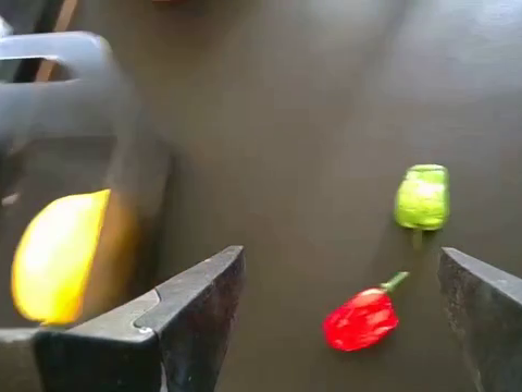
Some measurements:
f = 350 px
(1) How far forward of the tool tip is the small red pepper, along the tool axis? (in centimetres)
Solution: 5.0 cm
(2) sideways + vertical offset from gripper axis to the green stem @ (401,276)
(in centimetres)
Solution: Right by 3.9 cm, then down by 5.0 cm
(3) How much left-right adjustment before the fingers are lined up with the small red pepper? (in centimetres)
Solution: Right by 1.6 cm
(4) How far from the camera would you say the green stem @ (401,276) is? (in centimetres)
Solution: 19.3 cm
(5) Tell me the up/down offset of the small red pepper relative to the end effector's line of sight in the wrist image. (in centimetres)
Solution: Down by 6.3 cm
